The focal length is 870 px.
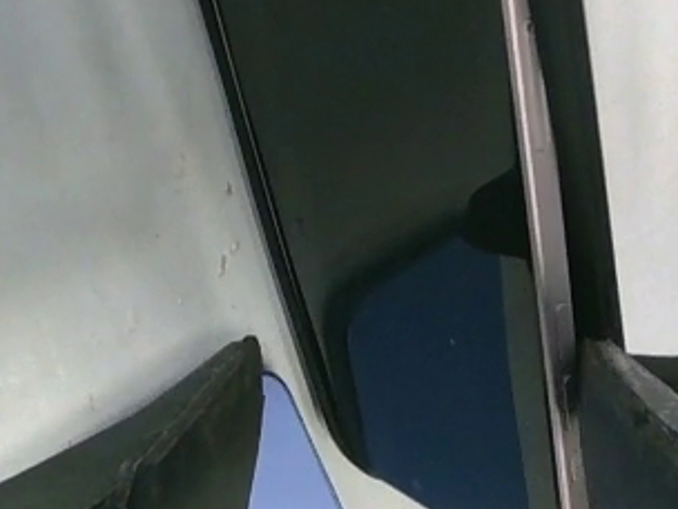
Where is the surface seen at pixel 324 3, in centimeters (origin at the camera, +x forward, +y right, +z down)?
(14.0, -0.2, -4.0)

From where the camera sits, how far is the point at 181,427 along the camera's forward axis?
0.107m

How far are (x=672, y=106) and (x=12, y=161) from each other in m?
0.190

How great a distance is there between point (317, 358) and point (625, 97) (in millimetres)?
120

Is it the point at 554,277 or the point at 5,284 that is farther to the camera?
the point at 5,284

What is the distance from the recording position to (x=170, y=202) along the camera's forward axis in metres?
0.176

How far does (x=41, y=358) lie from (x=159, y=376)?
25mm

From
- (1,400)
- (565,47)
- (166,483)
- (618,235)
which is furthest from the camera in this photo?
(618,235)

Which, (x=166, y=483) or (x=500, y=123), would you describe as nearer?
(x=166, y=483)

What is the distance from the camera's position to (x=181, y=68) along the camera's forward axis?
6.67 inches

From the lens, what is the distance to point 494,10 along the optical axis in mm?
117

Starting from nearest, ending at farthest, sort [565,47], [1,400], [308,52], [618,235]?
[565,47] < [308,52] < [1,400] < [618,235]

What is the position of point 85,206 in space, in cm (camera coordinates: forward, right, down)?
(16.7, -4.7, -0.9)

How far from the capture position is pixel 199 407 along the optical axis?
11.5 cm

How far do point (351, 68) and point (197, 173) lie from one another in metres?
0.048

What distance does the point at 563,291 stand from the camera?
13.8 cm

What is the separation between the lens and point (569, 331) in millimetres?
142

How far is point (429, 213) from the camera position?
145 millimetres

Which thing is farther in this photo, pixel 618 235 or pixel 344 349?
pixel 618 235

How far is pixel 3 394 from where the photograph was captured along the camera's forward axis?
16.9 centimetres

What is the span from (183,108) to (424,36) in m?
0.061

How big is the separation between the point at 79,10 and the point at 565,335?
100 millimetres

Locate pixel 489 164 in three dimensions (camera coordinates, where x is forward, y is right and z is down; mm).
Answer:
(130, 23, -14)
